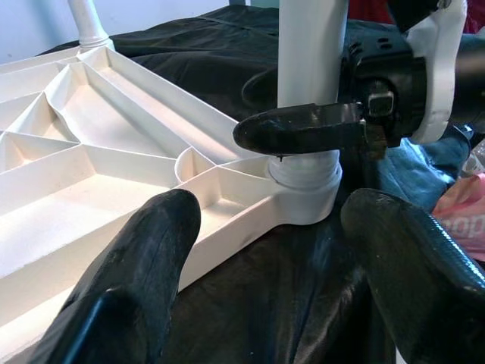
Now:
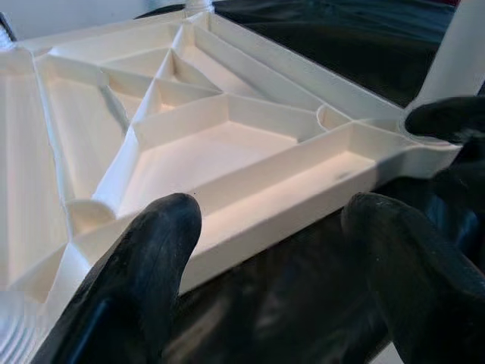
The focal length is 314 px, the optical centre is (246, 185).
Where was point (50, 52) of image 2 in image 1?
out of view
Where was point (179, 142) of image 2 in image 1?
[28, 209]
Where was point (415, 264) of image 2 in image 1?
on the gripper
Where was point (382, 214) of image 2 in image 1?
on the gripper
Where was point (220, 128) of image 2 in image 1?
[83, 184]
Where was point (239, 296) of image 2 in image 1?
out of view
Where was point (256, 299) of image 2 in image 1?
out of view
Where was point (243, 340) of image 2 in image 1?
out of view
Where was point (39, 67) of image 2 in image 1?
out of view
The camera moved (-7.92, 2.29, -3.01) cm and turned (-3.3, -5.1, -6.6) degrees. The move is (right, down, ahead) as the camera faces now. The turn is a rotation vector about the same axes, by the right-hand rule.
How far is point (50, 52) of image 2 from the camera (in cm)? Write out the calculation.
In image 1: out of view, so can't triangulate
Depth by eye ≈ 37.3 cm
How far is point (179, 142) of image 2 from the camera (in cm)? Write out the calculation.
In image 1: (28, 209)
Lens distortion: small
Corrected for the turn = (28, 209) rotated by (3.3, 5.1, 6.6) degrees = (67, 168)
Parallax in x = 67 - 179 = -112 px
Pixels from centre = 67 - 246 = -179 px
Depth = (focal length · move right - pixels from centre · move ahead) / parallax = (314 · (-7.92) - (-179) · (-3.01)) / (-112) = (-2486.88 - 538.79) / (-112) = -3025.67 / (-112) = 27.0 cm
